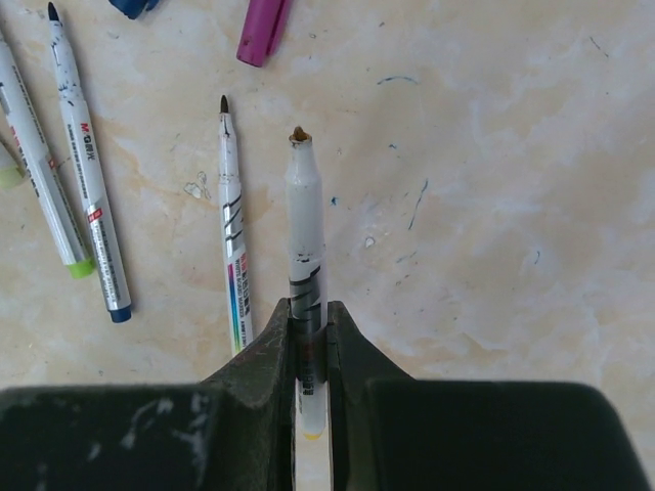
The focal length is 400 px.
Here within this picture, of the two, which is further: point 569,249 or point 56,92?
point 569,249

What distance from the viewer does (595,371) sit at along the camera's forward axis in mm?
215

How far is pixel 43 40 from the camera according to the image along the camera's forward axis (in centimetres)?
16.2

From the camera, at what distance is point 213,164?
7.02 inches

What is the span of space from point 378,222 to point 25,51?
16.5 cm

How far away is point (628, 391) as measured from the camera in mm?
219

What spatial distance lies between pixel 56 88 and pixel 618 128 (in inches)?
9.69

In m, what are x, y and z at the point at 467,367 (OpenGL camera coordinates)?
(0.074, -0.063, -0.212)

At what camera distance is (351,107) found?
0.173m

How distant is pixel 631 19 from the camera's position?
0.545 ft

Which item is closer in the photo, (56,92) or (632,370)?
(56,92)

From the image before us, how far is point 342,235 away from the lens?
0.621 feet

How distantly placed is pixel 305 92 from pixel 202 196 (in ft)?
0.214

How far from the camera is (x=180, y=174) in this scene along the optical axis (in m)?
0.179

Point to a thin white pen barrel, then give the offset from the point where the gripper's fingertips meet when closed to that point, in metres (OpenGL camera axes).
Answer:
(304, 221), offset (-0.001, 0.026, 0.058)

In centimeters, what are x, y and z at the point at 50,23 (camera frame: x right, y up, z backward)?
(-10.8, 8.8, -15.4)

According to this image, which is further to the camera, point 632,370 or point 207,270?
point 632,370
